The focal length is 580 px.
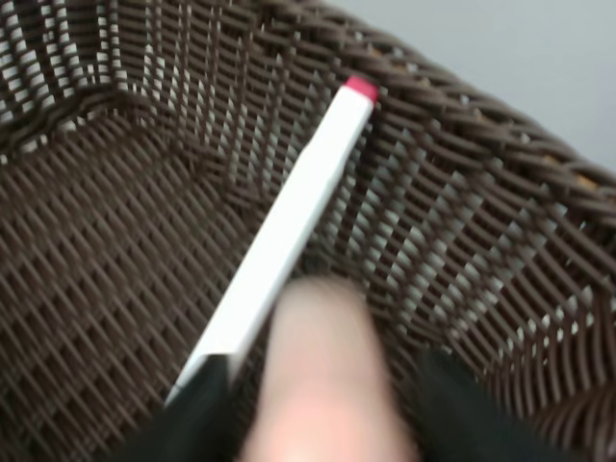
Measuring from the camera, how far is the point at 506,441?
0.083 m

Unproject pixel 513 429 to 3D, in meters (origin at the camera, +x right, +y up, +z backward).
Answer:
(0.030, -0.029, -0.086)

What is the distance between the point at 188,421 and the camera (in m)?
0.092

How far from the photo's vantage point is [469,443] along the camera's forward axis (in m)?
0.092

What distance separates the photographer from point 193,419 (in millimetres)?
95

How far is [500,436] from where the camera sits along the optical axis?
84 mm

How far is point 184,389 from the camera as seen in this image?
0.100 meters

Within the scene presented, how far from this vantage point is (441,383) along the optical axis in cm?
10.6

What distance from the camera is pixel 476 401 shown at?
0.309 ft
